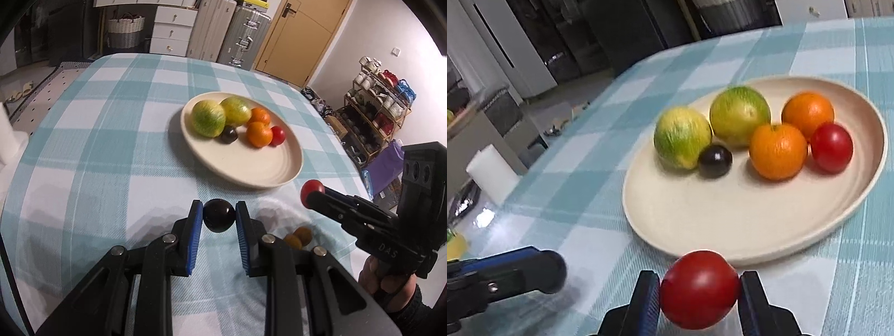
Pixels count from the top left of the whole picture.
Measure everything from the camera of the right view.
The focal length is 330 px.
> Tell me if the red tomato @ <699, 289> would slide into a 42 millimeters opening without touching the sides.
Yep
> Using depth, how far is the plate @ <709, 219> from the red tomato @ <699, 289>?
114 millimeters
